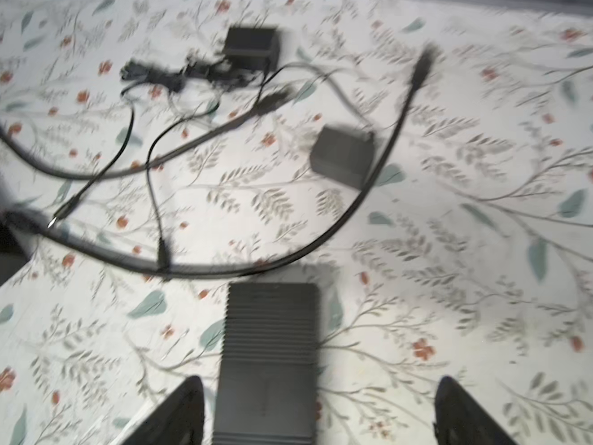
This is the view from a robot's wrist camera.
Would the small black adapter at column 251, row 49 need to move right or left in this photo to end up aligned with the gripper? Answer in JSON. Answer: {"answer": "right"}
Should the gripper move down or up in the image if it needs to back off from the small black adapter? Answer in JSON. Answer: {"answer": "down"}
